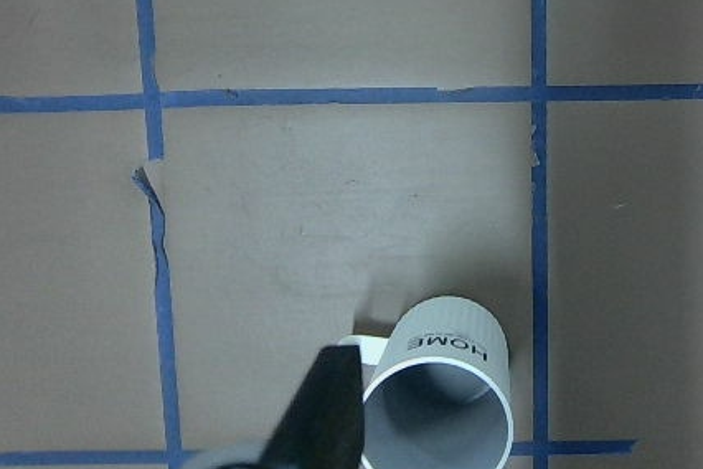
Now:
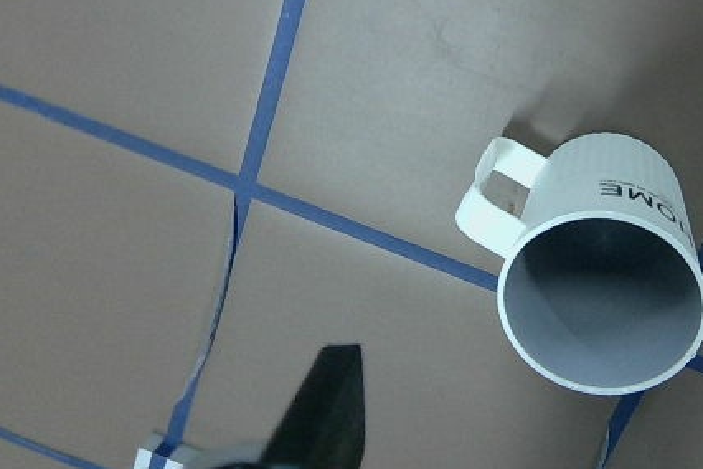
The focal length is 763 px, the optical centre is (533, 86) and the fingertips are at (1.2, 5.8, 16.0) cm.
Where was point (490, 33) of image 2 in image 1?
[314, 262]
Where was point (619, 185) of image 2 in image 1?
[421, 338]
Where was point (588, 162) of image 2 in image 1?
[407, 329]
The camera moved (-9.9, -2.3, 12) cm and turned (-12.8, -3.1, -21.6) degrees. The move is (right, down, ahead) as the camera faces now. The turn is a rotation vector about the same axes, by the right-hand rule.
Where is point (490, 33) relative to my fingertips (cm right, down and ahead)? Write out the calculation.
In image 1: (314, 262)
Lens distortion: small
Corrected for the turn = (314, 262) rotated by (12.8, 3.1, 21.6) degrees = (344, 9)
Parallax in x = 344 − 490 = -146 px
Pixels from centre = 344 − 533 = -189 px
Depth = (focal length × move right − pixels from centre × move ahead) / parallax = (763 × (-9.9) − (-189) × 12) / (-146) = (-7553.7 − (-2268)) / (-146) = -5285.7 / (-146) = 36.2 cm
Right of the camera = (x − centre x) × depth / focal length = (490 − 533) × 36.2 / 763 = -2.0 cm
Down from the camera = (y − centre y) × depth / focal length = (33 − 86) × 36.2 / 763 = -2.5 cm
Offset = (right, down, depth) − fingertips = (-2.0, -2.5, 36.2) − (1.2, 5.8, 16.0) = (-3.2, -8.3, 20.2) cm
Between the fingers? no
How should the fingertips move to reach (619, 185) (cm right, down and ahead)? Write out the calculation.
In image 1: (421, 338)
Lens distortion: small
Corrected for the turn = (421, 338) rotated by (12.8, 3.1, 21.6) degrees = (416, 114)
Parallax in x = 416 − 619 = -203 px
Pixels from centre = 416 − 533 = -117 px
Depth = (focal length × move right − pixels from centre × move ahead) / parallax = (763 × (-9.9) − (-117) × 12) / (-203) = (-7553.7 − (-1404)) / (-203) = -6149.7 / (-203) = 30.3 cm
Right of the camera = (x − centre x) × depth / focal length = (619 − 533) × 30.3 / 763 = 3.4 cm
Down from the camera = (y − centre y) × depth / focal length = (185 − 86) × 30.3 / 763 = 3.9 cm
Offset = (right, down, depth) − fingertips = (3.4, 3.9, 30.3) − (1.2, 5.8, 16.0) = (2.2, -1.9, 14.3) cm
Between the fingers? no
